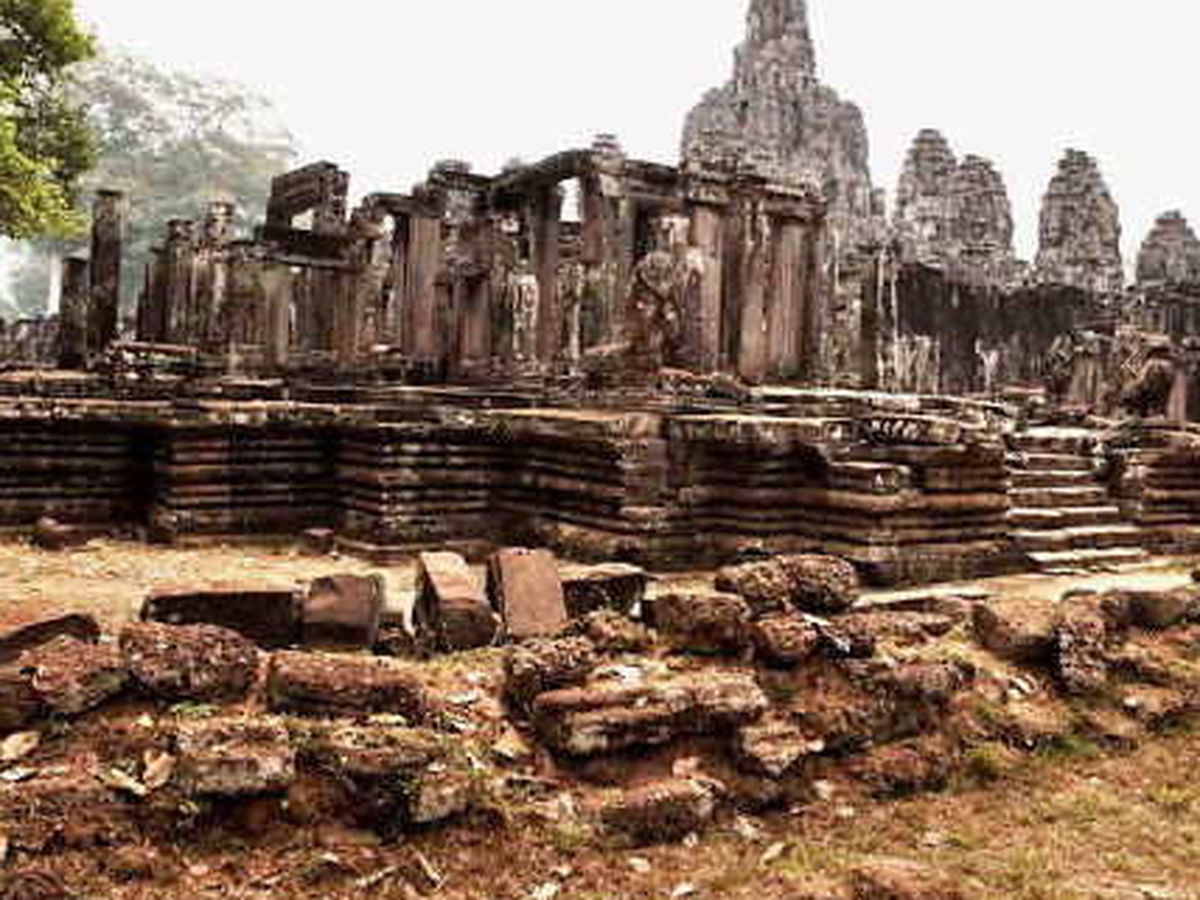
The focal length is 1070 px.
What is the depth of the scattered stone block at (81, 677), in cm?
374.8
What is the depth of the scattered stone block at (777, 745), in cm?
427.7
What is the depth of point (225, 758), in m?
3.418
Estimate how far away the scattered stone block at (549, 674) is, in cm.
432.8
